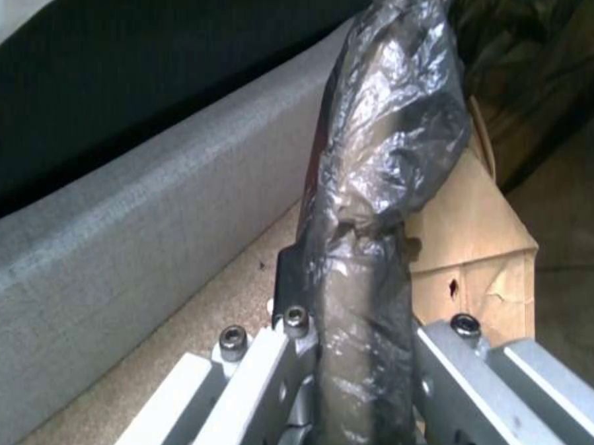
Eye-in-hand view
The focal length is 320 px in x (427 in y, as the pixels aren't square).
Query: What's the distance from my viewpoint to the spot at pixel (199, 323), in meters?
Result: Around 0.410 meters.
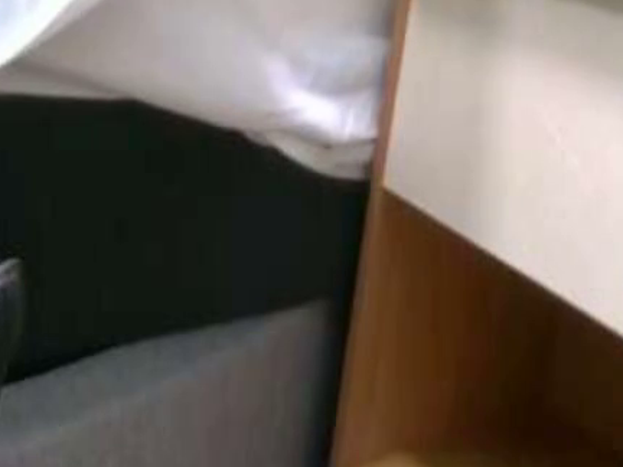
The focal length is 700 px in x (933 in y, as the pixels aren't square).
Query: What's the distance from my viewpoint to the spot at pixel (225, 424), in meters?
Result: Around 0.518 meters.
